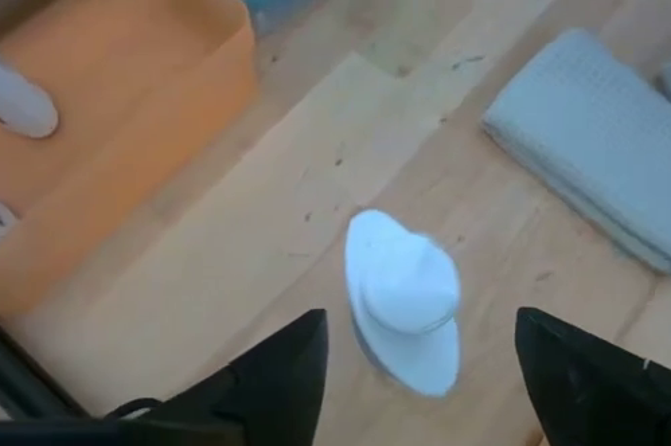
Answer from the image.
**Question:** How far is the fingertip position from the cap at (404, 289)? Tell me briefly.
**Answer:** The straight-line distance between the gripper tips and the cap at (404, 289) is 1.0 cm.

